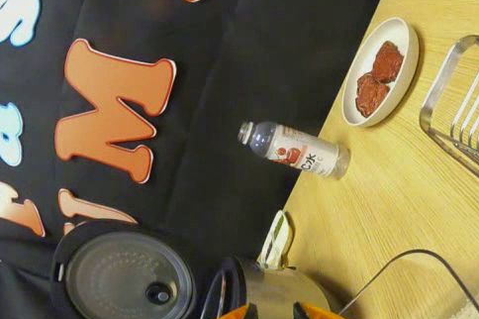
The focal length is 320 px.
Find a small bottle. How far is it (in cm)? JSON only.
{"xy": [280, 143], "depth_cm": 50.8}
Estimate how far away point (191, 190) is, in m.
0.838
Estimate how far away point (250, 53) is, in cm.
67.9
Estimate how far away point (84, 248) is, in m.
0.374
